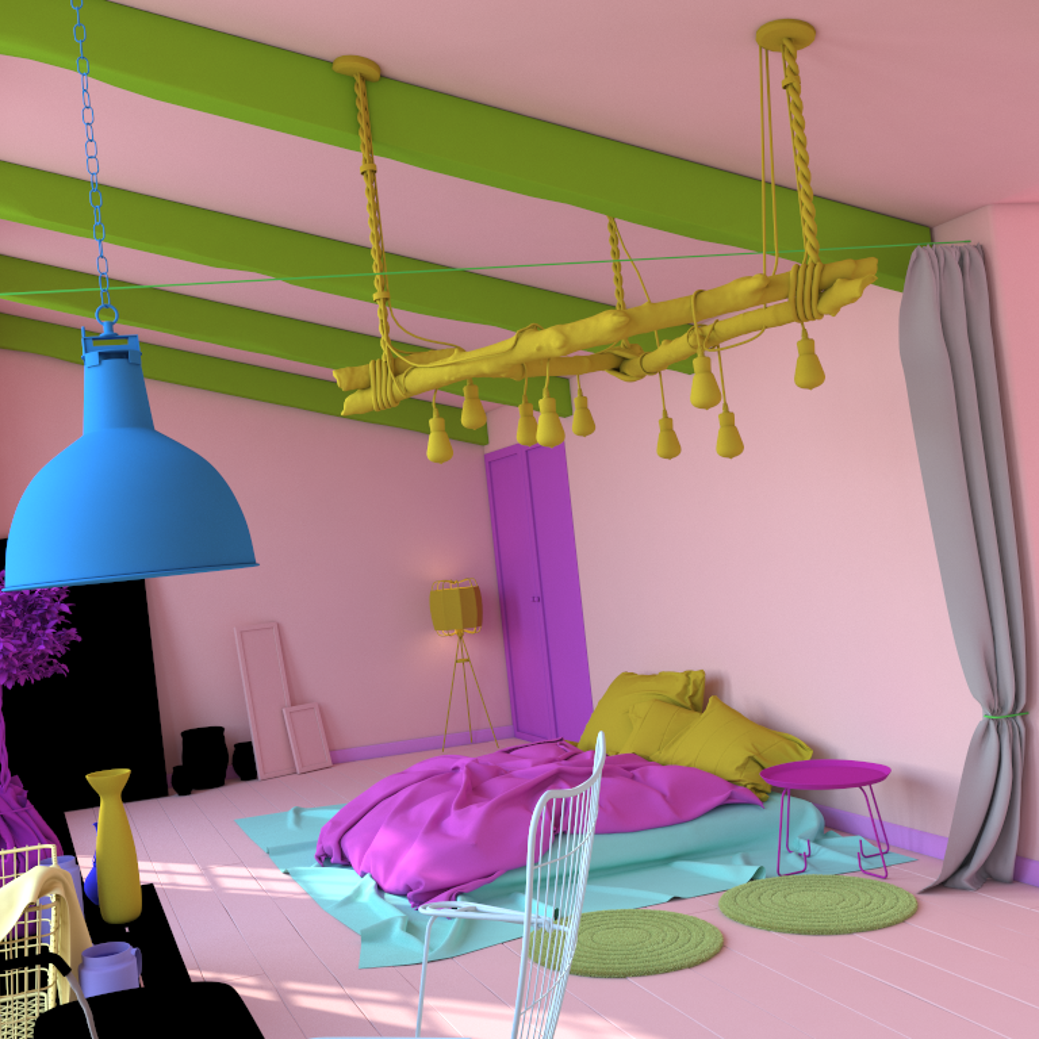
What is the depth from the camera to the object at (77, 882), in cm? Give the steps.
Edges: (38, 861), (82, 922)
Real span parallel to the image plane ≈ 19.1 cm
Apparent span = √((82 - 38)² + (922 - 861)²) = 75 px
Focal length ≈ 1200 px
Depth = focal length · real span / apparent span = 1200 · 19.1 / 75 = 305.6 cm
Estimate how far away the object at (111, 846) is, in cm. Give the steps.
Edges: (108, 770), (122, 923)
Real span parallel to the image plane ≈ 40.5 cm
Apparent span = √((122 - 108)² + (923 - 770)²) = 154 px
Depth = focal length · real span / apparent span = 1200 · 40.5 / 154 = 315.6 cm
